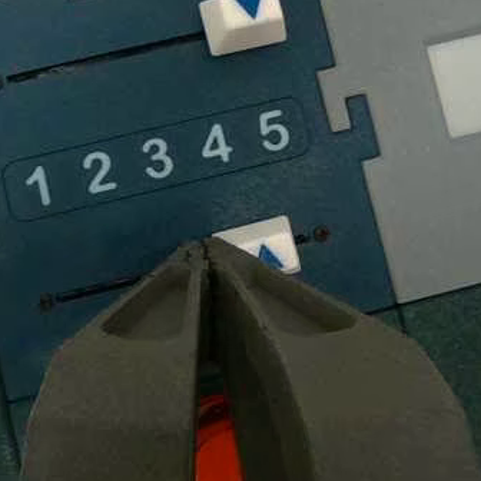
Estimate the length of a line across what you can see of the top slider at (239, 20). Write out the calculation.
True size ≈ 1.9 cm
Edge pixels: (205, 29), (283, 11)
Size in pixels = √((283 − 205)² + (29 − 11)²) = 80 px
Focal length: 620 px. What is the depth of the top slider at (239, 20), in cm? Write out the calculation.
Depth = focal length × true size / size in pixels = 620 × 1.9 / 80 = 14.7 cm
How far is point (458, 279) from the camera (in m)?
0.155
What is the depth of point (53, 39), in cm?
15.6
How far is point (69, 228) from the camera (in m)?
0.153
